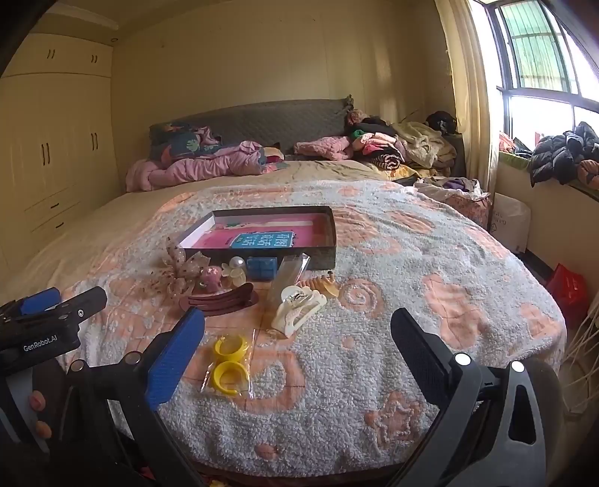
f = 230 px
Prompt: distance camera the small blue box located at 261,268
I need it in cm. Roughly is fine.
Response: 33 cm

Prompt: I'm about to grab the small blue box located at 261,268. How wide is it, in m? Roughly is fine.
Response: 0.05 m

